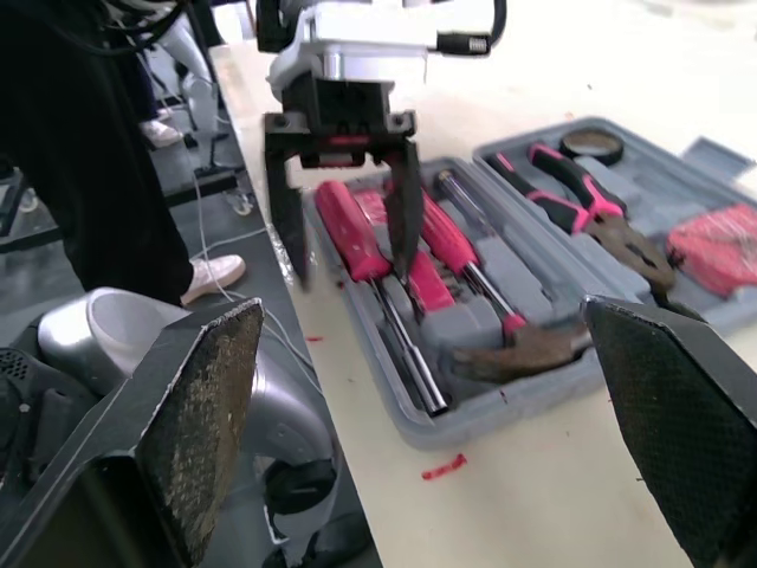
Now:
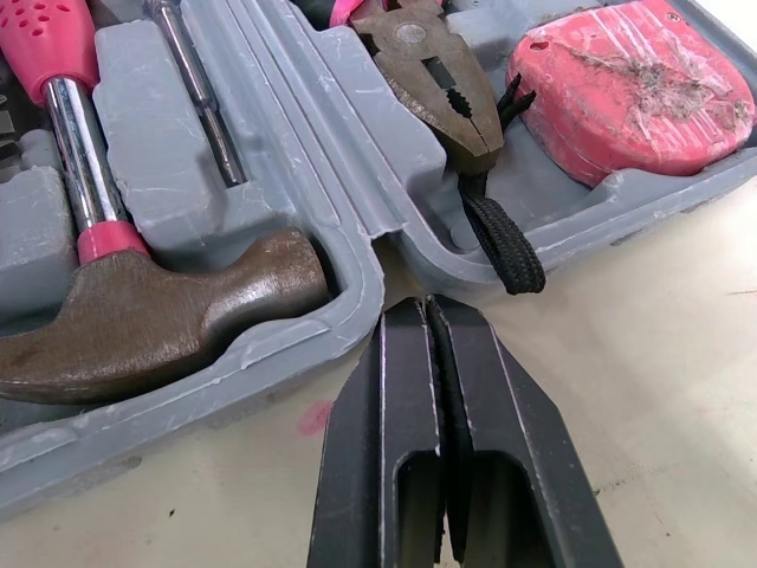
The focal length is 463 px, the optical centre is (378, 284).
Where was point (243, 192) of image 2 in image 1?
[559, 304]
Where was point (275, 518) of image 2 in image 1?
[609, 435]
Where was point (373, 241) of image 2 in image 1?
hidden
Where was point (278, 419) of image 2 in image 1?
[598, 397]
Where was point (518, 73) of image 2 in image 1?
[673, 247]
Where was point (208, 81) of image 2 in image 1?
[529, 259]
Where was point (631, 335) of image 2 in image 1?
out of view
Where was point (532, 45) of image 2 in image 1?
[679, 234]
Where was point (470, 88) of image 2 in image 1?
[652, 255]
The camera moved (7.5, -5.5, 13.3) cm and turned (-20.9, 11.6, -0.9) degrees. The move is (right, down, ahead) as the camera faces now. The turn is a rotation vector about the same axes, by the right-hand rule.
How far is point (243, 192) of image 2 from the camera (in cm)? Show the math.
Same point in image 1: (559, 304)
Lens distortion: small
With the camera's turn undone = (559, 304) rotated by (20.9, -11.6, 0.9) degrees = (464, 135)
Disparity in x = 464 - 243 = 221 px
Pixels from centre = 464 - 378 = 86 px
Depth = (focal length * move right - pixels from centre * move ahead) / disparity = (463 * 7.5 - 86 * 13.3) / 221 = (3472.5 - 1143.8) / 221 = 2328.7 / 221 = 10.5 cm
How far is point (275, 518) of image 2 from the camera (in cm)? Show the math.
Same point in image 1: (609, 435)
Lens distortion: small
With the camera's turn undone = (609, 435) rotated by (20.9, -11.6, 0.9) degrees = (492, 259)
Disparity in y = 259 - 518 = -259 px
Pixels from centre = 259 - 284 = -25 px
Depth = (focal length * move down - pixels from centre * move ahead) / disparity = (463 * (-5.5) - (-25) * 13.3) / (-259) = (-2546.5 - (-332.5)) / (-259) = -2214 / (-259) = 8.5 cm
